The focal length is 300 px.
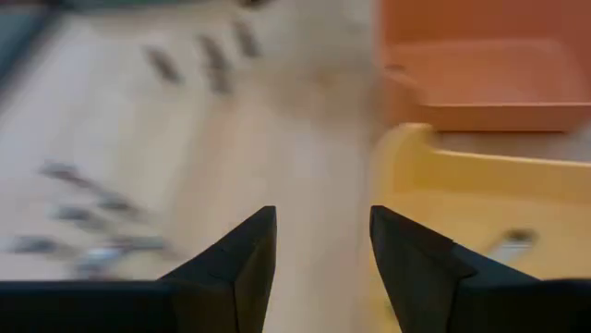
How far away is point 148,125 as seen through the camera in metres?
0.342

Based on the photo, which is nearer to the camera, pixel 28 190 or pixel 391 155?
pixel 391 155

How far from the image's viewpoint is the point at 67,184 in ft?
1.029

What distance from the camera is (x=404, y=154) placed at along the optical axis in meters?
0.215

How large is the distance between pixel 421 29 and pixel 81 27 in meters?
0.498

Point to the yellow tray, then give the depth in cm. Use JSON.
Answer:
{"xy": [480, 176], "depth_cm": 22.3}

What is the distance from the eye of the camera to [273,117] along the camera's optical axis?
0.324 meters

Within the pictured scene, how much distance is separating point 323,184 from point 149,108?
0.232 meters

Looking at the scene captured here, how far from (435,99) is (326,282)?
8.23 inches

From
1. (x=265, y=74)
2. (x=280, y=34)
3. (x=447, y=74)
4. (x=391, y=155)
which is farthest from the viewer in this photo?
(x=280, y=34)

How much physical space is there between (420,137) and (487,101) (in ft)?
0.474

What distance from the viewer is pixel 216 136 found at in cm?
32.1

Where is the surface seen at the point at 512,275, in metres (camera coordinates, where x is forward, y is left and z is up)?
(0.061, -0.044, -0.022)

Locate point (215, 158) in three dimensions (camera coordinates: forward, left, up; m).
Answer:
(0.307, 0.084, 0.011)

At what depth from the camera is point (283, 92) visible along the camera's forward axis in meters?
0.341

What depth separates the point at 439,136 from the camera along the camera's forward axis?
11.19 inches

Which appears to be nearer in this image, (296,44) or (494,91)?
(494,91)

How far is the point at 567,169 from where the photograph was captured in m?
0.201
